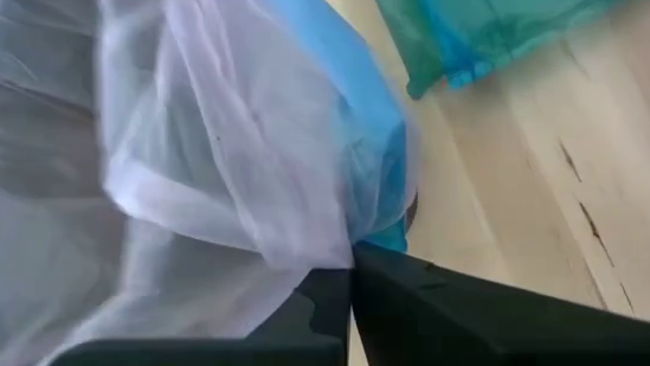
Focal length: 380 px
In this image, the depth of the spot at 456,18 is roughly 24.6 cm.
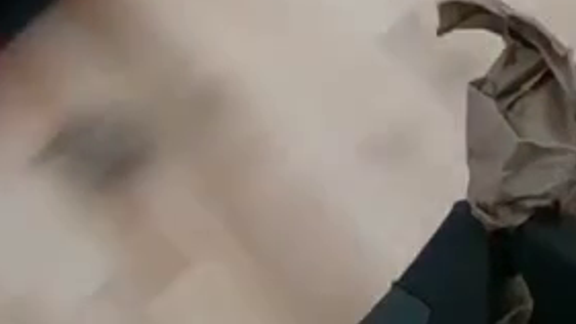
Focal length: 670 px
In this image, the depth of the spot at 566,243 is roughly 7.4 cm.
